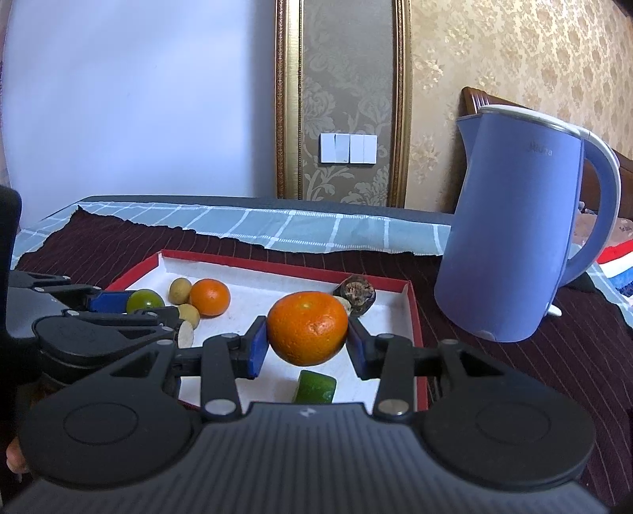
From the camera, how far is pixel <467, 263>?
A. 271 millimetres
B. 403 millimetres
A
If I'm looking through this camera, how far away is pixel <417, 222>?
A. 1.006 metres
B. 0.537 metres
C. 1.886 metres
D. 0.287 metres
B
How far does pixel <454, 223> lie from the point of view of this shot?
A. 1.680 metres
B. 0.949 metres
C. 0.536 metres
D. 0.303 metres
D
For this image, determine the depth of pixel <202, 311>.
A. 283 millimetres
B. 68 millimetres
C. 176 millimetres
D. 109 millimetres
A
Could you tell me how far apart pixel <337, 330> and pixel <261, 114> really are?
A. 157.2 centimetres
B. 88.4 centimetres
B
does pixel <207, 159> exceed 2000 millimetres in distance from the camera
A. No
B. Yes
A
